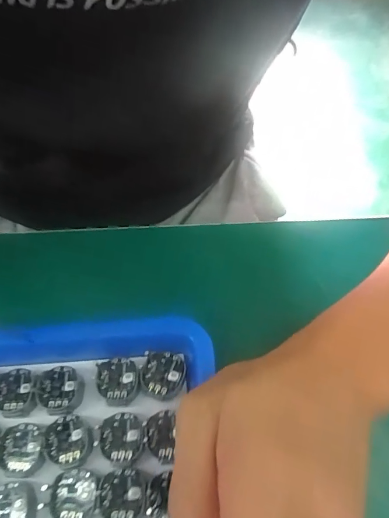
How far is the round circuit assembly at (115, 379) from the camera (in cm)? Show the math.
Edge pixels: (117, 358), (117, 406)
Actual span ≈ 2.8 cm
Apparent span = 406 − 358 = 48 px
Focal length ≈ 380 px
Distance from the camera = focal length × actual span ÷ apparent span = 380 × 2.8 ÷ 48 = 22.2 cm
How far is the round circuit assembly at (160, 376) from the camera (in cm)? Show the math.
Edge pixels: (163, 351), (163, 400)
Actual span ≈ 2.8 cm
Apparent span = 400 − 351 = 49 px
Distance from the camera = focal length × actual span ÷ apparent span = 380 × 2.8 ÷ 49 = 21.7 cm
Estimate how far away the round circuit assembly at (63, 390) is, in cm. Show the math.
Edge pixels: (60, 365), (60, 415)
Actual span ≈ 2.9 cm
Apparent span = 415 − 365 = 50 px
Distance from the camera = focal length × actual span ÷ apparent span = 380 × 2.9 ÷ 50 = 22.0 cm
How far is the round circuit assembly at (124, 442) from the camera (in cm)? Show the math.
Edge pixels: (122, 412), (122, 467)
Actual span ≈ 3.0 cm
Apparent span = 467 − 412 = 55 px
Distance from the camera = focal length × actual span ÷ apparent span = 380 × 3.0 ÷ 55 = 20.7 cm
